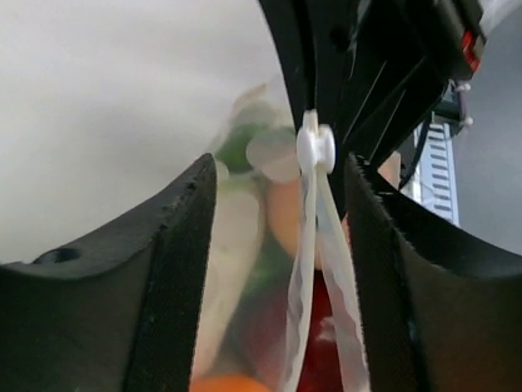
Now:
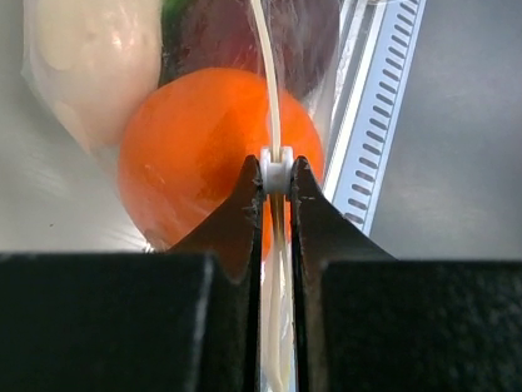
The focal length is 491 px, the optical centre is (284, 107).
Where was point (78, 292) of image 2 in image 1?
on the gripper
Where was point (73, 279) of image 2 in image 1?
on the gripper
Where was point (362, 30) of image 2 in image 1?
hidden
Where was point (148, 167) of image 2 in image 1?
out of view
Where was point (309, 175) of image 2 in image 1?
on the gripper
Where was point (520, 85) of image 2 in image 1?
out of view
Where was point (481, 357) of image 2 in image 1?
on the gripper
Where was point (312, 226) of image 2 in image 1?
on the gripper
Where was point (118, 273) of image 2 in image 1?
on the gripper
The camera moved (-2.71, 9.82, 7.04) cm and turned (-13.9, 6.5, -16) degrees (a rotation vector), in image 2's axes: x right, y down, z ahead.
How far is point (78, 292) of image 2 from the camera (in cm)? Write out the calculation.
In image 1: it moves with the camera, so can't triangulate
Depth ≈ 3.2 cm
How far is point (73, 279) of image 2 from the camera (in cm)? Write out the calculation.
In image 1: it moves with the camera, so can't triangulate
Depth ≈ 3.3 cm
